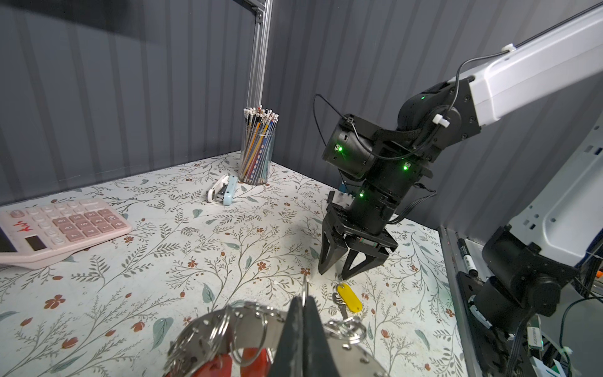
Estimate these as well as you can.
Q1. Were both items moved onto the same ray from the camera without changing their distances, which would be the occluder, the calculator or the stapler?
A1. the calculator

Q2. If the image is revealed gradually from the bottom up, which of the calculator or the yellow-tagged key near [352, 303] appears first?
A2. the yellow-tagged key

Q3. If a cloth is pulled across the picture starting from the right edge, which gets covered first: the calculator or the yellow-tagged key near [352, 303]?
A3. the yellow-tagged key

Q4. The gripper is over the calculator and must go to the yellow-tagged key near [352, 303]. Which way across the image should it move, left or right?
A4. right

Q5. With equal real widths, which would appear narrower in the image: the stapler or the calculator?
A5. the stapler

